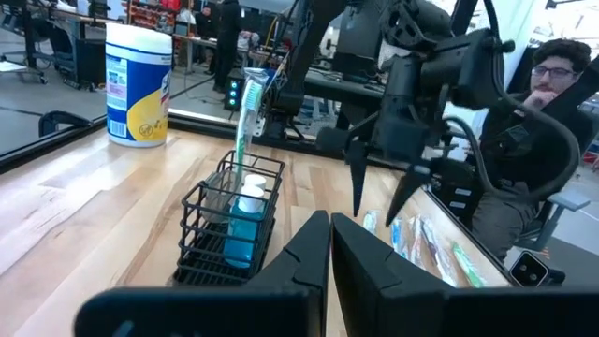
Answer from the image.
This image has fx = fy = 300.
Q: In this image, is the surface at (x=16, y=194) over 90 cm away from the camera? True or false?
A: false
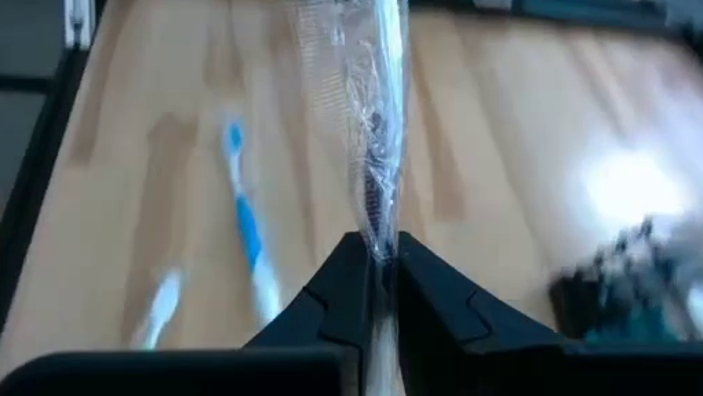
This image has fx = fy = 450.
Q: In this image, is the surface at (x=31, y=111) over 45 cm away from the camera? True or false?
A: false
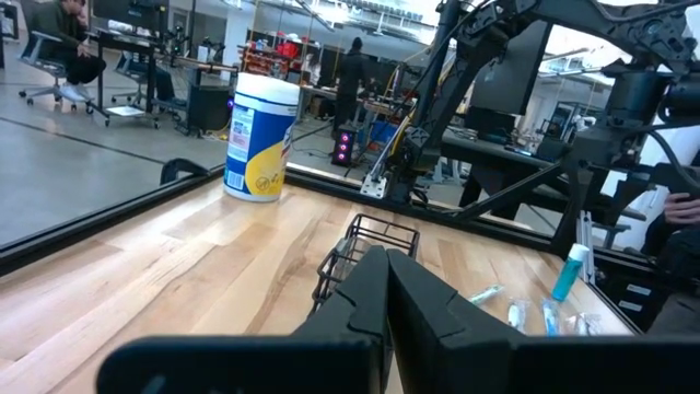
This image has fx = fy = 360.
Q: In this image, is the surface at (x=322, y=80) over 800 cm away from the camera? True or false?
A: false
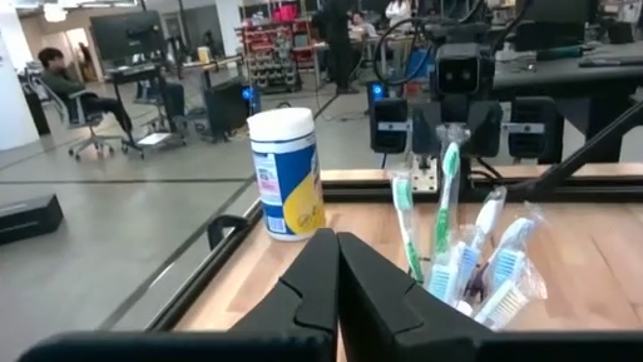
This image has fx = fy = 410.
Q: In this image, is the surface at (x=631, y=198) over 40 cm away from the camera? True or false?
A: true
